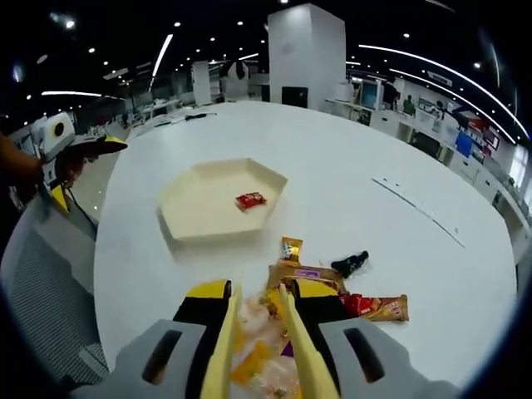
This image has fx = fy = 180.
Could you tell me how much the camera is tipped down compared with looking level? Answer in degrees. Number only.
38
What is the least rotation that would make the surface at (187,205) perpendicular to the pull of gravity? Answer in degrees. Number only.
3
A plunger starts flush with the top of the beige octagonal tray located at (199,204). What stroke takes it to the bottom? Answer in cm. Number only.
2.8
